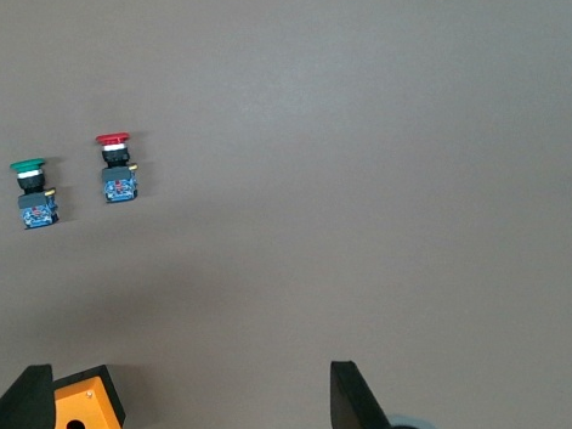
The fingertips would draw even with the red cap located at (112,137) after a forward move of 15 inches.
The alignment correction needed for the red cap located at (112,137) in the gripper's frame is 4 inches to the left and 3 inches up.
